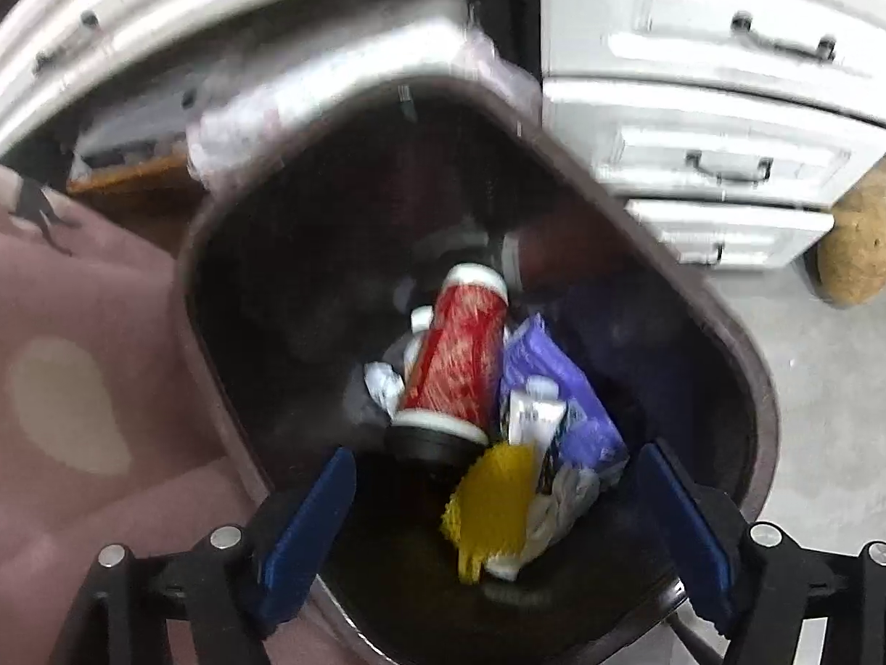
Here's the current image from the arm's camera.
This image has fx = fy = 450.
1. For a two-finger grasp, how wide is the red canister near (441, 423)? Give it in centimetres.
6.9 centimetres
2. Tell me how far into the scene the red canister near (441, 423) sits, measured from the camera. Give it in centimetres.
32.2 centimetres
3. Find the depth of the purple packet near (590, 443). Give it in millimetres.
351 millimetres
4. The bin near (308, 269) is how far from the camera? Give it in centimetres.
30.3 centimetres
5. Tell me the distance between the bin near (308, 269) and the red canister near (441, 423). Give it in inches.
5.9 inches
